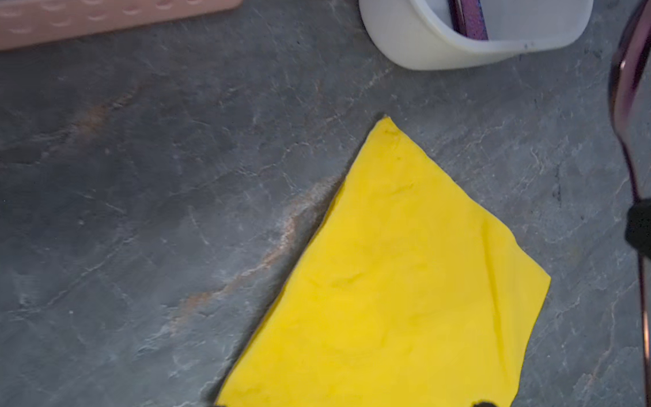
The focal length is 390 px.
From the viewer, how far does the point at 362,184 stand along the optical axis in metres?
0.252

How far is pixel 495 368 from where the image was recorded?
0.940 ft

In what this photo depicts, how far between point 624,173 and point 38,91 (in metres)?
0.469

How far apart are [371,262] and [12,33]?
0.682 feet

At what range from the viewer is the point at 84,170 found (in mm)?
196

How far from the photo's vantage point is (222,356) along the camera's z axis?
0.215m

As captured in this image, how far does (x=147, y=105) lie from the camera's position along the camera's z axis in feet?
0.683

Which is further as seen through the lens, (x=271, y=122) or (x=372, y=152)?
(x=372, y=152)

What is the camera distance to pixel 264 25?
0.772 ft

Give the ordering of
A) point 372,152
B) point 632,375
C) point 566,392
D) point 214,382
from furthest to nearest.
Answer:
point 632,375 → point 566,392 → point 372,152 → point 214,382

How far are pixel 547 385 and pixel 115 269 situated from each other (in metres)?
0.329

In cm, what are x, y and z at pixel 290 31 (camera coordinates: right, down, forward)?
(-2.1, -9.9, 24.2)

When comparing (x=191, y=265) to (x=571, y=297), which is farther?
(x=571, y=297)

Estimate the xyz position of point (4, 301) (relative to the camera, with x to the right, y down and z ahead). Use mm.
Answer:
(-144, 41, 181)

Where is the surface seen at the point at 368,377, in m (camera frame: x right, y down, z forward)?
(0.028, 0.104, 0.246)

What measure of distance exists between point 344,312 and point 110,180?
14.6 centimetres

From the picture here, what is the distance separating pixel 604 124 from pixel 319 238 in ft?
1.027

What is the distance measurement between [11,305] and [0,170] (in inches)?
2.27

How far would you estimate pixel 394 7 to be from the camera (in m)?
0.217

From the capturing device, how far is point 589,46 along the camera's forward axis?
0.361 m

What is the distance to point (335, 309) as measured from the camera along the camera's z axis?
9.39 inches

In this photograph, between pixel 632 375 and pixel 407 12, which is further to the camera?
pixel 632 375

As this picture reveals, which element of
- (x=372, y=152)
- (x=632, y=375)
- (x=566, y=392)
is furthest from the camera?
(x=632, y=375)
